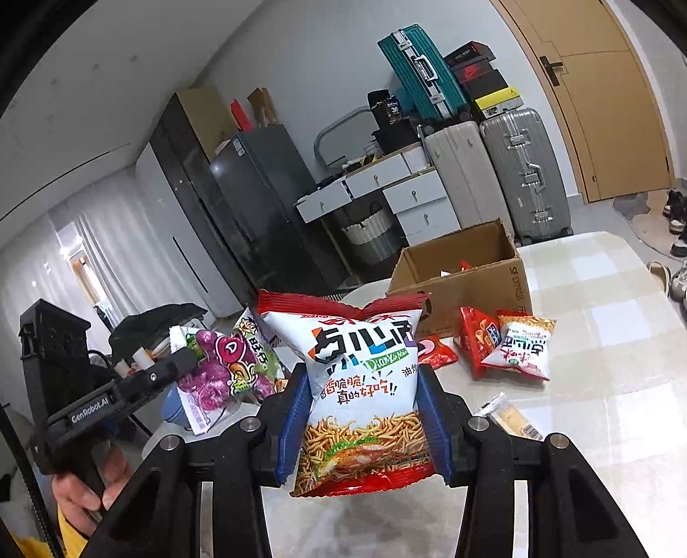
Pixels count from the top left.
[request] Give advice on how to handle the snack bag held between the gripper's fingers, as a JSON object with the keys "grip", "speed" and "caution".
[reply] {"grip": "gentle, on both sides of the bag", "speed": "slow", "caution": "avoid squeezing hard, as the bag could burst or its contents could be crushed"}
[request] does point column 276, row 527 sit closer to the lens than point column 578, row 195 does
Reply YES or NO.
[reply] YES
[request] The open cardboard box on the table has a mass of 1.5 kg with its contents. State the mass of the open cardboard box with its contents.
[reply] 1.5 kg
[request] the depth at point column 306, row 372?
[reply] about 4.3 in
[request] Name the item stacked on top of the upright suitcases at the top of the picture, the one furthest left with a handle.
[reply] A teal suitcase
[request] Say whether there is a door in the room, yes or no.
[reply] Yes, there is.
